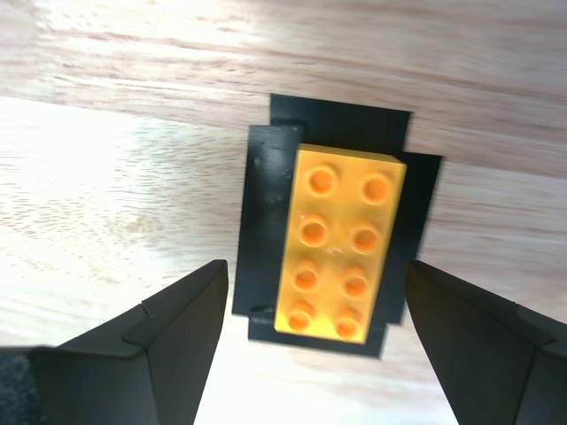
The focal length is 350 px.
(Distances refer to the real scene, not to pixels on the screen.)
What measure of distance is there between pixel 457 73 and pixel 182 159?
0.10 metres

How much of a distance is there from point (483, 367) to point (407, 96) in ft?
0.29

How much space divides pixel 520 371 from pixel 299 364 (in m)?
0.11

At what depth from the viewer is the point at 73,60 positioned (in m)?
0.12

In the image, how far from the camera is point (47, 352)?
3.6 centimetres

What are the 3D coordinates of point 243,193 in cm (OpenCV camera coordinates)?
(-1.8, -0.7, 13.5)

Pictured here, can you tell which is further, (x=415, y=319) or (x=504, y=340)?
(x=415, y=319)

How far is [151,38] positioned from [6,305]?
0.442 ft

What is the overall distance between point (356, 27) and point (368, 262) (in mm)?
78

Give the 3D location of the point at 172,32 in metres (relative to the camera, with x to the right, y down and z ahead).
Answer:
(-0.040, -0.062, 0.119)

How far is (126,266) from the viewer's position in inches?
5.79

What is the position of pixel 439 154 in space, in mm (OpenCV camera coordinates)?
(54, -21, 126)

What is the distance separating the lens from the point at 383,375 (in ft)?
0.51

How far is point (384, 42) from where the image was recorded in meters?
0.12

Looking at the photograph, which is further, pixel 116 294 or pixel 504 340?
pixel 116 294

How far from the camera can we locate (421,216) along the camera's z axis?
0.436 ft

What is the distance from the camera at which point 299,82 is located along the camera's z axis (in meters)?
0.12

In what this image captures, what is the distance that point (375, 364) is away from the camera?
155mm

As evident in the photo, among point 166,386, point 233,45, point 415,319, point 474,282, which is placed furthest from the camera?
point 474,282

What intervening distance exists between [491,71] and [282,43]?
0.07 meters

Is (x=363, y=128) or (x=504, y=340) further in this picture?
(x=363, y=128)

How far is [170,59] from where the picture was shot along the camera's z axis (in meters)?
0.12

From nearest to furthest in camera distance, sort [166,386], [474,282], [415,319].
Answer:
1. [166,386]
2. [415,319]
3. [474,282]
